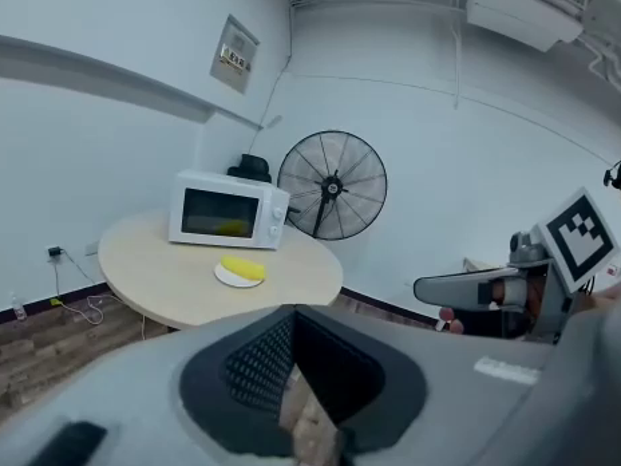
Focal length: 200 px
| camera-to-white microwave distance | 699 mm |
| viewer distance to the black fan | 1400 mm |
